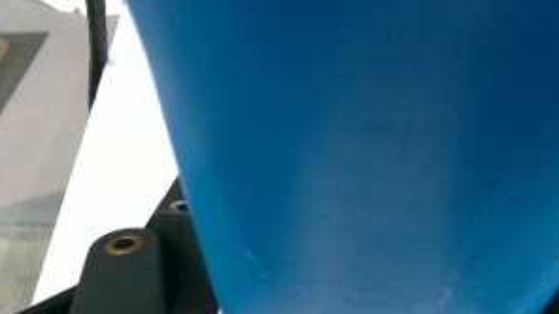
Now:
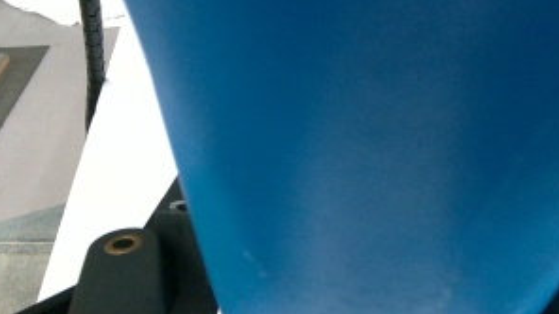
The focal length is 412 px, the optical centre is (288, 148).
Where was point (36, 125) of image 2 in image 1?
[36, 112]
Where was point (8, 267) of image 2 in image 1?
[8, 252]
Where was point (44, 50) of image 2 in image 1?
[43, 36]
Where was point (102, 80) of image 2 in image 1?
[105, 62]
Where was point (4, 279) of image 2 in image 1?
[4, 263]
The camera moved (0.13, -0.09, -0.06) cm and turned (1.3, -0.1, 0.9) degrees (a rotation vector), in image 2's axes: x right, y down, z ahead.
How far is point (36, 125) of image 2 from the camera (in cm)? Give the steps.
Match in image 1: (36, 112)
Lens distortion: small
Without the rotation = (36, 112) rotated by (-1.3, 0.1, -0.9) degrees = (37, 125)
Shift in x = 37 - 36 = 1 px, too small to triangulate
Depth ≈ 129.4 cm
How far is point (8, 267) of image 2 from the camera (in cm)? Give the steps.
Match in image 1: (8, 252)
Lens distortion: small
Without the rotation = (8, 252) rotated by (-1.3, 0.1, -0.9) degrees = (9, 266)
Shift in x = 9 - 8 = 1 px, too small to triangulate
Depth ≈ 30.0 cm
